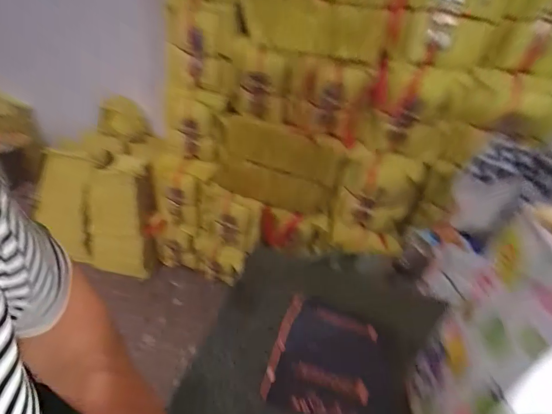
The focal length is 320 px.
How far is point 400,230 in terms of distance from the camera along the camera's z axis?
108.0cm

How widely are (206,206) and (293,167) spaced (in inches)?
16.79

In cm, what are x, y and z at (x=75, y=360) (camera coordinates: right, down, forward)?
(-17.4, 13.4, 27.8)

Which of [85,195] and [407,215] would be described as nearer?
[407,215]

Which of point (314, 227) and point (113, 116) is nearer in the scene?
point (314, 227)

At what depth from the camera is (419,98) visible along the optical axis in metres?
0.93

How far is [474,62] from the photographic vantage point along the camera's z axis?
827 millimetres

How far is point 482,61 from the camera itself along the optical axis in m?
0.83

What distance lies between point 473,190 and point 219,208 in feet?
2.76

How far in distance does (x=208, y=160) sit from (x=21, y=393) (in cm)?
109.3

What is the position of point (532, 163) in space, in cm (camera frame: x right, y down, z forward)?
(57.4, -9.7, 71.5)

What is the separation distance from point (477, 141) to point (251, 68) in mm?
709

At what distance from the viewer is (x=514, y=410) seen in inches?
8.51

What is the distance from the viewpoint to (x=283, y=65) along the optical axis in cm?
95.0

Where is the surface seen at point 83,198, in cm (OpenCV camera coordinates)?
(-82.9, -3.9, 137.7)

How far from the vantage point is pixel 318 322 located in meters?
0.43

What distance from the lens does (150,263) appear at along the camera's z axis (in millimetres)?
1437

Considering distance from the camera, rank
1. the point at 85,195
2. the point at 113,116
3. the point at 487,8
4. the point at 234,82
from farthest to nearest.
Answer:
the point at 113,116
the point at 85,195
the point at 234,82
the point at 487,8

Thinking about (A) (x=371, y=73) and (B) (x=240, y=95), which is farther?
(B) (x=240, y=95)

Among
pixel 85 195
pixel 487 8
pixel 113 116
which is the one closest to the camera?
pixel 487 8

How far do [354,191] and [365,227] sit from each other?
0.15 m

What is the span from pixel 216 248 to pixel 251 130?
530 millimetres

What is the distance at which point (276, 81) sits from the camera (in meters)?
1.06
